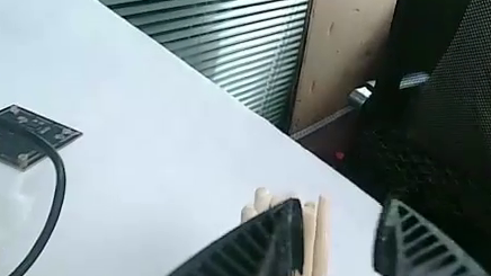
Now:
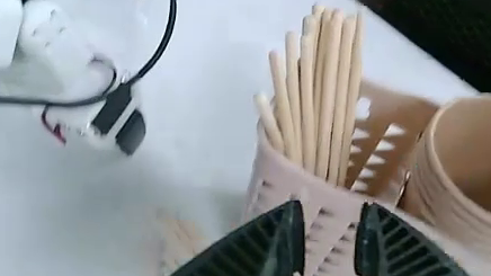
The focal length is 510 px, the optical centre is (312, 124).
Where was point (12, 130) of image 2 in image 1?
out of view
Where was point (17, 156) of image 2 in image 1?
out of view
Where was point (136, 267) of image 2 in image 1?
out of view
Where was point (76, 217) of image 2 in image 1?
out of view
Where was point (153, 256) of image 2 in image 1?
out of view
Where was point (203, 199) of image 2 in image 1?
out of view
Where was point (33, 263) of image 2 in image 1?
out of view
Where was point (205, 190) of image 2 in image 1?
out of view
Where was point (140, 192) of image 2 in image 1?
out of view
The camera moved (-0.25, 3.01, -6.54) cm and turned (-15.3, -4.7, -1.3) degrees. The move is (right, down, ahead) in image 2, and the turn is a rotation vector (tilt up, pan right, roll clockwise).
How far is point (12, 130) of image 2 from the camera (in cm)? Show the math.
Match in image 1: out of view, so can't triangulate
Estimated depth ≈ 37.4 cm
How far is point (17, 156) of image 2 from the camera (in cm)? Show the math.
Match in image 1: out of view, so can't triangulate
Estimated depth ≈ 36.3 cm
